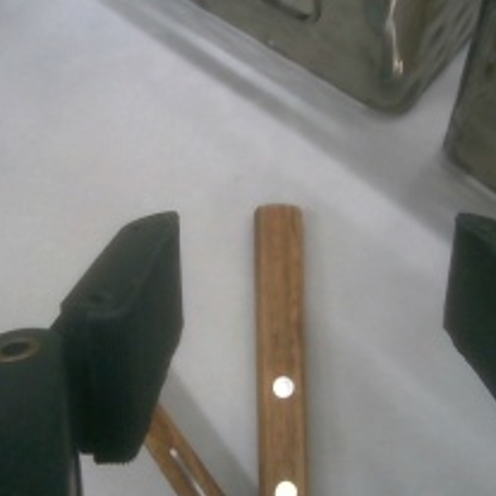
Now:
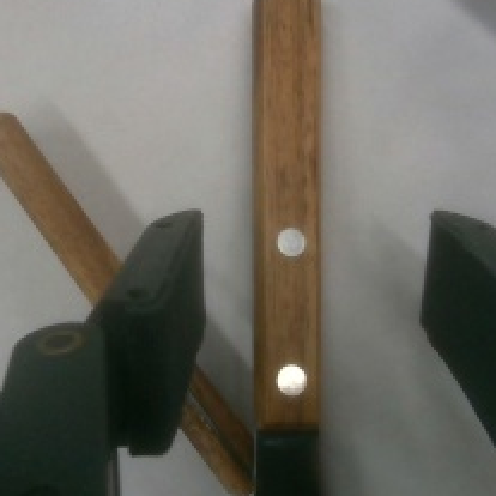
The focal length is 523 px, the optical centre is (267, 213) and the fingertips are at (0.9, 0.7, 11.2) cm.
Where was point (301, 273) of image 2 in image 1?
[291, 410]
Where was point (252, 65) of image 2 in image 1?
[254, 260]
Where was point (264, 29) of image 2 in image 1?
[262, 235]
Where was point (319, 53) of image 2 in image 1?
[301, 249]
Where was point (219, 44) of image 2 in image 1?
[231, 243]
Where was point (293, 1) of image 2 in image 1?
[281, 213]
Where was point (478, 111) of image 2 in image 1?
[418, 282]
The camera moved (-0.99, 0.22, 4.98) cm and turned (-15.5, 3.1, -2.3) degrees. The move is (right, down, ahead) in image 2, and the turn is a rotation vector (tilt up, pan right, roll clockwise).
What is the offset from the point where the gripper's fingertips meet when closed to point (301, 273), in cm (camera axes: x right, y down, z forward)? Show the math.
Match in image 1: (291, 410)
Lens distortion: small
Corrected for the turn = (291, 410) rotated by (15.5, -3.1, 2.3) degrees = (257, 260)
Disparity in x = 257 - 301 = -44 px
Pixels from centre = 257 - 267 = -10 px
Depth = (focal length × move right - pixels from centre × move ahead) / disparity = (523 × (-0.99) - (-10) × 4.98) / (-44) = (-517.77 - (-49.8)) / (-44) = -467.97 / (-44) = 10.6 cm
Right of the camera = (x - centre x) × depth / focal length = (301 - 267) × 10.6 / 523 = 0.7 cm
Down from the camera = (y - centre y) × depth / focal length = (273 - 213) × 10.6 / 523 = 1.2 cm
Offset = (right, down, depth) - fingertips = (0.7, 1.2, 10.6) - (0.9, 0.7, 11.2) = (-0.2, 0.5, -0.6) cm
Between the fingers? yes
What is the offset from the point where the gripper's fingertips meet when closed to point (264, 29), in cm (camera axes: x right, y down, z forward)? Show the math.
Match in image 1: (262, 235)
Lens distortion: small
Corrected for the turn = (262, 235) rotated by (15.5, -3.1, 2.3) degrees = (235, 90)
Disparity in y = 90 - 29 = 61 px
Pixels from centre = 90 - 213 = -123 px
Depth = (focal length × move down - pixels from centre × move ahead) / disparity = (523 × 0.22 - (-123) × 4.98) / 61 = (115.06 - (-612.54)) / 61 = 727.6 / 61 = 11.9 cm
Right of the camera = (x - centre x) × depth / focal length = (264 - 267) × 11.9 / 523 = -0.1 cm
Down from the camera = (y - centre y) × depth / focal length = (29 - 213) × 11.9 / 523 = -4.2 cm
Offset = (right, down, depth) - fingertips = (-0.1, -4.2, 11.9) - (0.9, 0.7, 11.2) = (-1.0, -4.9, 0.7) cm
Between the fingers? no
